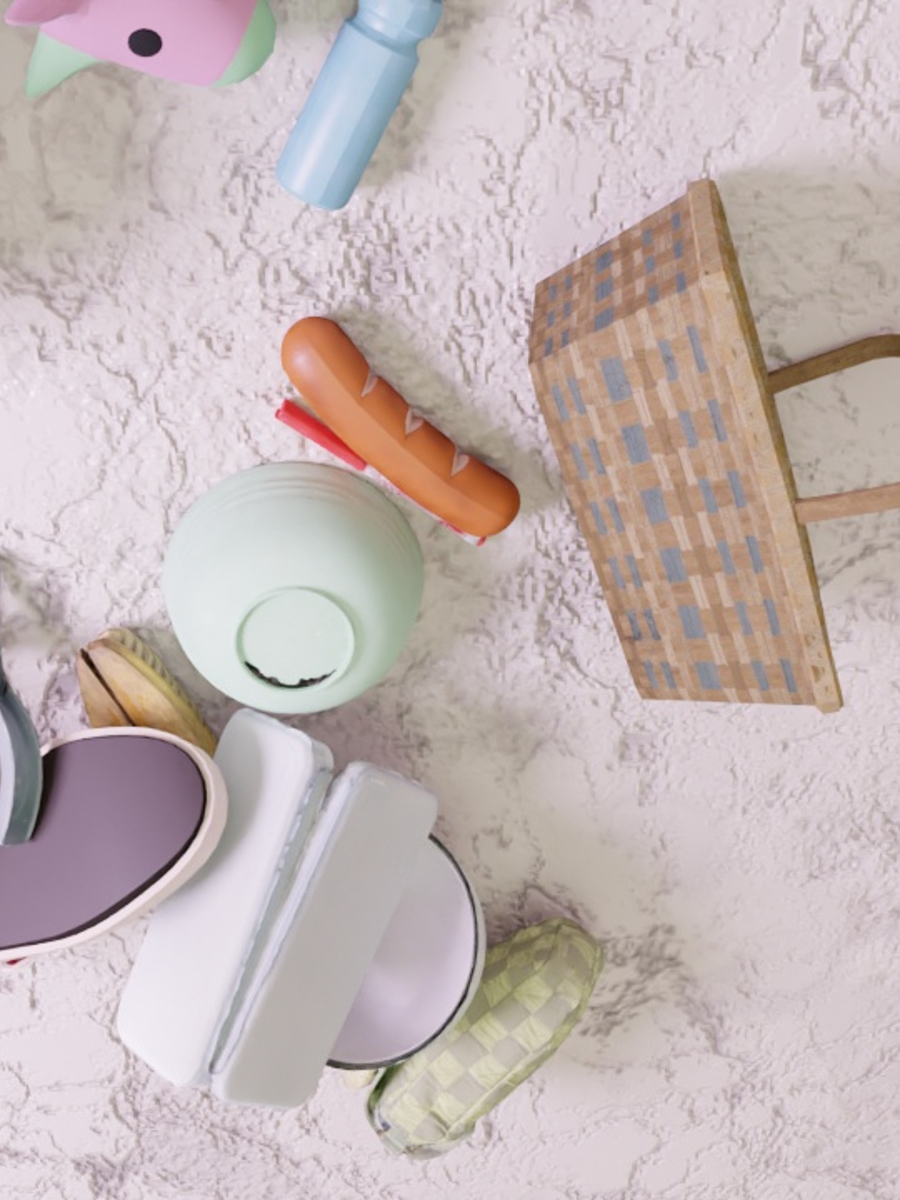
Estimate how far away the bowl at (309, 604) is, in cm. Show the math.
Endpoints: (161, 584), (424, 584)
True span: about 14.7 cm
Span in pixels = 424 - 161 = 263 px
Focal length: about 1530 px
Depth = focal length * true span / span in pixels = 1530 * 14.7 / 263 = 85.5 cm
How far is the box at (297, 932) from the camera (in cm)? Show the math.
Endpoints: (322, 744), (170, 1083)
True span: about 21.4 cm
Span in pixels = sqrt((322 - 170)^2 + (1083 - 744)^2) = 372 px
Depth = focal length * true span / span in pixels = 1530 * 21.4 / 372 = 88.0 cm
